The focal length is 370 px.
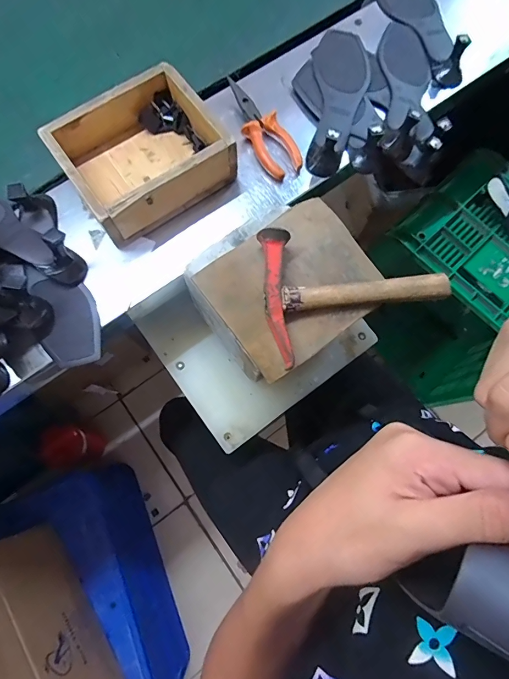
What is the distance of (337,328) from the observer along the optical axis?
1.354ft

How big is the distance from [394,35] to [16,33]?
62.4 centimetres

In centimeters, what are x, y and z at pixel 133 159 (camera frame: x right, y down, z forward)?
(-15.4, -22.9, 48.0)

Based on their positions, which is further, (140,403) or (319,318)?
(140,403)

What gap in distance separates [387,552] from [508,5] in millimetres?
938

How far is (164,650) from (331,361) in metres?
0.805

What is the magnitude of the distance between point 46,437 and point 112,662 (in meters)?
0.520

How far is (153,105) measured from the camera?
0.488 meters

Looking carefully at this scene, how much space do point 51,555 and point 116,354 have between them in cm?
58.4

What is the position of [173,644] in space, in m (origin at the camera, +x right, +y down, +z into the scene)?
(-0.197, 0.742, 0.892)

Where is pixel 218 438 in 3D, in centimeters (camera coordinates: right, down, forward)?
(-5.1, 13.9, 52.3)

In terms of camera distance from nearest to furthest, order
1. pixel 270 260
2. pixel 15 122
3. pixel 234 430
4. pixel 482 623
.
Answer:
pixel 482 623 < pixel 270 260 < pixel 234 430 < pixel 15 122

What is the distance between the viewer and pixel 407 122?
0.478m

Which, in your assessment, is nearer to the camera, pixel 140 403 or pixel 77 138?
pixel 77 138

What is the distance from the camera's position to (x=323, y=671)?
26.1cm

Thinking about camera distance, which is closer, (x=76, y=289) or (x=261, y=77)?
(x=76, y=289)

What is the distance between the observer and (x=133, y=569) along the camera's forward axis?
0.891 m

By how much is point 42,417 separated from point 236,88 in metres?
0.882

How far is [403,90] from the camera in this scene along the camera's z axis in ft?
1.709

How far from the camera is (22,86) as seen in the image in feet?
2.192

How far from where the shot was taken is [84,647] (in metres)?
0.695

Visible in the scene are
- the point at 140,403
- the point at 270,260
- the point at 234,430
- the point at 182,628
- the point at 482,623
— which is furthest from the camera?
the point at 140,403

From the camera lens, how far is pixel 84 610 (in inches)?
29.35
